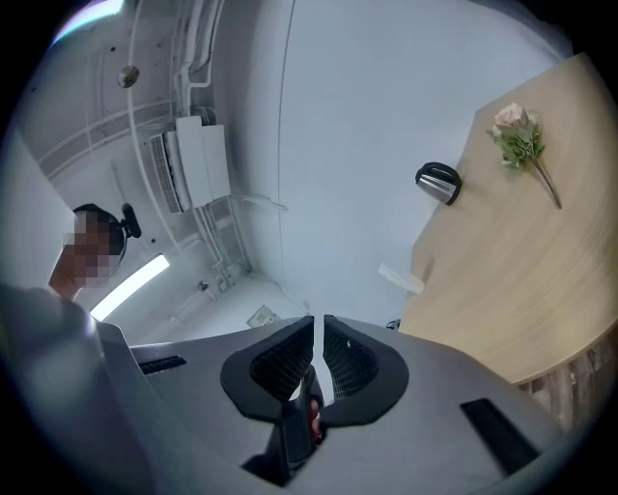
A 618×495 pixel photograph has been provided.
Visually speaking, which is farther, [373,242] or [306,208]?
[306,208]

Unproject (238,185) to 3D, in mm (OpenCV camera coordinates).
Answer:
(-1060, -842, 1810)

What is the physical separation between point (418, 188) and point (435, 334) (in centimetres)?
82.7

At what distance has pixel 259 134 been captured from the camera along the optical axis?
119.2 cm

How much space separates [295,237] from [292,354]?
161.5cm

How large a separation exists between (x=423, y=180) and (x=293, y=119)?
1051 millimetres

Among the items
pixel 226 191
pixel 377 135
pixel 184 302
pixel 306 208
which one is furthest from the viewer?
pixel 184 302

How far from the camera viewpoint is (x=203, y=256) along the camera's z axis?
77.69 inches

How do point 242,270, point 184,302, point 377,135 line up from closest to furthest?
1. point 377,135
2. point 184,302
3. point 242,270

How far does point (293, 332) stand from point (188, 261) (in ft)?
8.089

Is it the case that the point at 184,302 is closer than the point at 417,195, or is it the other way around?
the point at 417,195

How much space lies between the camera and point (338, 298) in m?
1.846

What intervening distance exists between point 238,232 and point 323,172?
1.844 meters

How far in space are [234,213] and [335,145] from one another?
1804 millimetres

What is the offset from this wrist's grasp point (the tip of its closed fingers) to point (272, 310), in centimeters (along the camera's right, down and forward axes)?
(-73.8, 108.4, 227.4)

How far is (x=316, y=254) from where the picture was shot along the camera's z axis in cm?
163.8

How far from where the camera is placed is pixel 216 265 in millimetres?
2163

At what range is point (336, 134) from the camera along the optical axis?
2.838 feet

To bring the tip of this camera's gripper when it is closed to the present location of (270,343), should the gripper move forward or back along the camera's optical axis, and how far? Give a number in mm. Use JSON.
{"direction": "back", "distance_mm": 33}

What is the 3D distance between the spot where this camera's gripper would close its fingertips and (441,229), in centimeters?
77.9

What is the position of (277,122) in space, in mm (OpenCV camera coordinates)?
(-327, -1070, 1025)

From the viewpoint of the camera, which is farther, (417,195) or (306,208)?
(306,208)

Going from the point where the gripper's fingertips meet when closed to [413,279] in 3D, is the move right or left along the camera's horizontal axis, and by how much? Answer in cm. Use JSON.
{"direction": "right", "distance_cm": 40.8}

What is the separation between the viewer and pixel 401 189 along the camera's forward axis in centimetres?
83.4

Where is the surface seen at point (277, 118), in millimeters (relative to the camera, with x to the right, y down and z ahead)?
(-325, -1097, 1004)

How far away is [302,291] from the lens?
2290 mm

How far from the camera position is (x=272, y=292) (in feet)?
8.618
